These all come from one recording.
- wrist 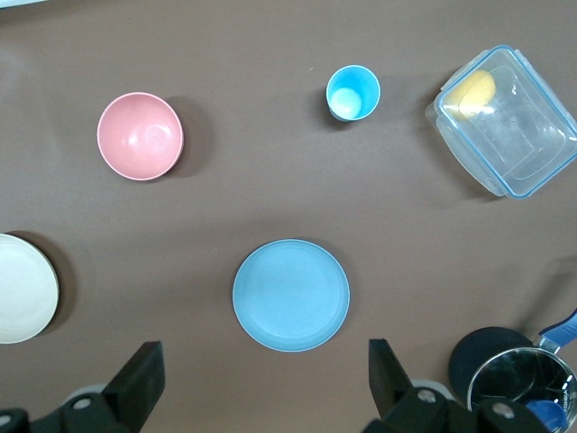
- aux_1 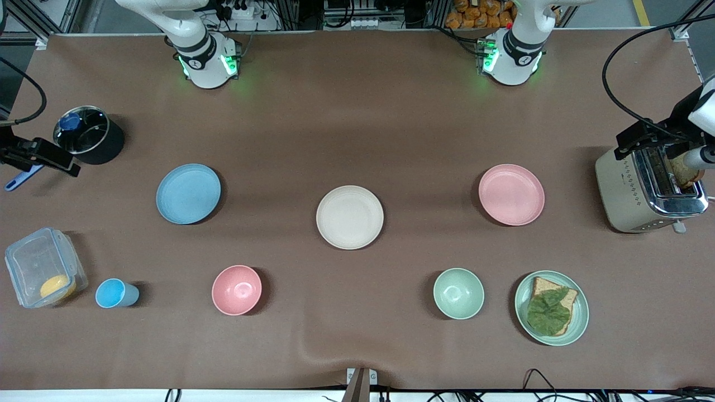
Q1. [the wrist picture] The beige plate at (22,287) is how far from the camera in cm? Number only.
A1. 61.6

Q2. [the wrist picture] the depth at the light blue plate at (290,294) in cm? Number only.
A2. 61.5

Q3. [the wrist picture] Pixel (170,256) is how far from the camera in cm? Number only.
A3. 62.0

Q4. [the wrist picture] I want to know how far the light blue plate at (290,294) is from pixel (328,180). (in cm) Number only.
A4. 20.9

